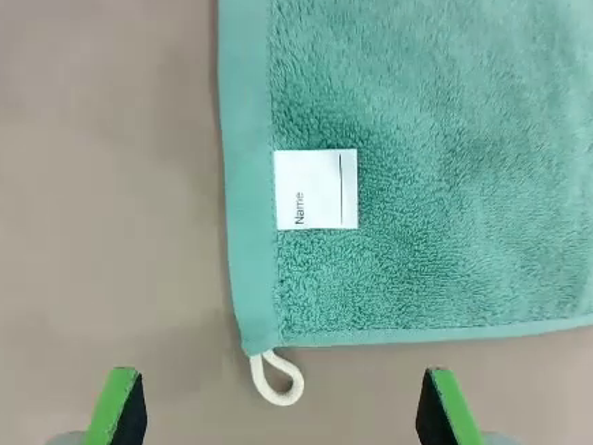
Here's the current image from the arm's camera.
Q: The white label width?
A: around 3.2cm
Q: Find the depth of the white label.
A: around 18.6cm
